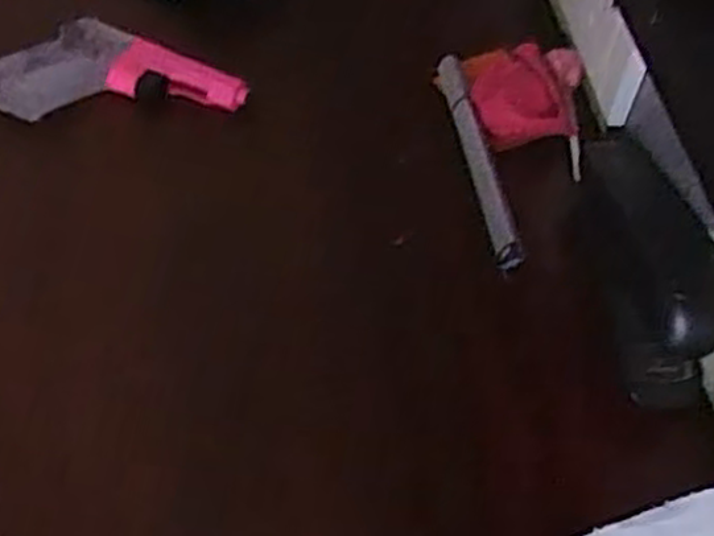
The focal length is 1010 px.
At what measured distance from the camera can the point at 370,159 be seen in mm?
547

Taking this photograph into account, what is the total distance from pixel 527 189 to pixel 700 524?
20.3 centimetres

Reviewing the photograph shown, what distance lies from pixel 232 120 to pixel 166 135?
3.8cm

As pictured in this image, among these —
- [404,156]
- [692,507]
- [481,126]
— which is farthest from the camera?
[404,156]

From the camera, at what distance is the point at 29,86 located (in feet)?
1.83

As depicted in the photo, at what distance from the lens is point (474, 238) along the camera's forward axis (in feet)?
1.68

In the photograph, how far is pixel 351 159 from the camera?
552 millimetres

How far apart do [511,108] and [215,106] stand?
0.593ft

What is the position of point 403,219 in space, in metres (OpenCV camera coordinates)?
(0.024, -0.025, 0.520)

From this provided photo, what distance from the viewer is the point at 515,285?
529mm

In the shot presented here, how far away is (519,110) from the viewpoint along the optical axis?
47.6 cm

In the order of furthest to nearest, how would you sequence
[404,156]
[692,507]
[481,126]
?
[404,156] → [481,126] → [692,507]

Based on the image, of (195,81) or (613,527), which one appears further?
(195,81)

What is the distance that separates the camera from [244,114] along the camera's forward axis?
0.57 m

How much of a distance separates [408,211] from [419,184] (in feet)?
0.06

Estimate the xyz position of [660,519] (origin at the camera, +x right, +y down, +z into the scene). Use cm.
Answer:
(10.7, 8.8, 35.1)

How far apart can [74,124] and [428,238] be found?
0.21m

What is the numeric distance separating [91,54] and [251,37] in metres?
0.11

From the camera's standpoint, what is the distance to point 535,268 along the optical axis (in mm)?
524

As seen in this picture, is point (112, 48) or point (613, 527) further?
point (112, 48)

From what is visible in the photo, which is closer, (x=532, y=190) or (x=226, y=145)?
(x=532, y=190)

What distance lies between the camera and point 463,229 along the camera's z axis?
20.15 inches

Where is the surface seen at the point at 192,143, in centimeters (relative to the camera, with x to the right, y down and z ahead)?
(-9.2, -6.9, 56.3)
